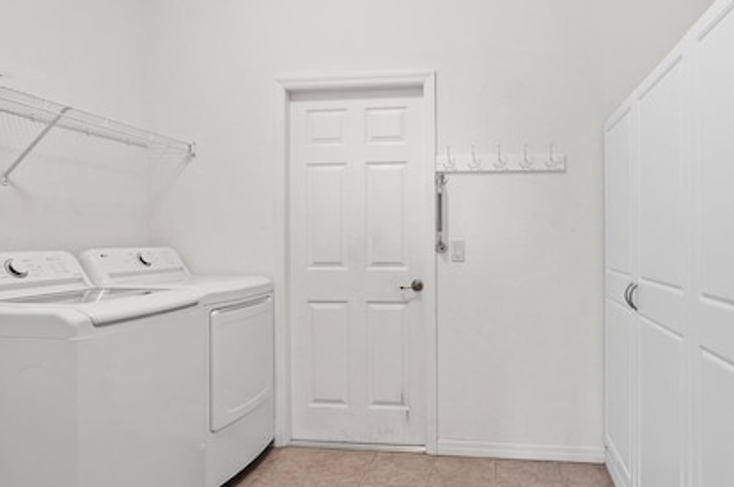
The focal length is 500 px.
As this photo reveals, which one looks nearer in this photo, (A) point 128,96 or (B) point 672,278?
(B) point 672,278

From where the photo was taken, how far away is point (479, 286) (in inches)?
104

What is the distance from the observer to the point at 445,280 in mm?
2673

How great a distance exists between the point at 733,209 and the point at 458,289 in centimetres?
169

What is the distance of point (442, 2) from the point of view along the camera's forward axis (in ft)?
8.72

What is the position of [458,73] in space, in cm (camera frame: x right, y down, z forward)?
(51, -92, 264)

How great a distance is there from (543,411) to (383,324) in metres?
0.99

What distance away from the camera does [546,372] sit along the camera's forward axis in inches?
100

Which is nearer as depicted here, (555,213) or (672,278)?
(672,278)

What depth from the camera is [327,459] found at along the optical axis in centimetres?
272

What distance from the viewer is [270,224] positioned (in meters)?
2.91

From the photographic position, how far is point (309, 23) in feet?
9.36

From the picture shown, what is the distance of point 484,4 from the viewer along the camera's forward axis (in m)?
2.60

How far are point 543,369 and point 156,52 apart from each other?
285 cm

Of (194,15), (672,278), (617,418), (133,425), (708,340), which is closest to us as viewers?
(708,340)

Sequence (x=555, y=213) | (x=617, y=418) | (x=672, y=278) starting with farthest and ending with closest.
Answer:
(x=555, y=213), (x=617, y=418), (x=672, y=278)

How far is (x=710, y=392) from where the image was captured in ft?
3.82

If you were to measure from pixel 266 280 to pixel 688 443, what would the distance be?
2.12 metres

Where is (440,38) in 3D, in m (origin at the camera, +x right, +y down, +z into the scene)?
(0.41, -1.12, 2.66)

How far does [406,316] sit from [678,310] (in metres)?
1.60

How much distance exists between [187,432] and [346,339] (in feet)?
3.39

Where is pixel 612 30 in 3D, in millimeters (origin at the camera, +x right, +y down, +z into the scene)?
(1293, -1116, 2453)
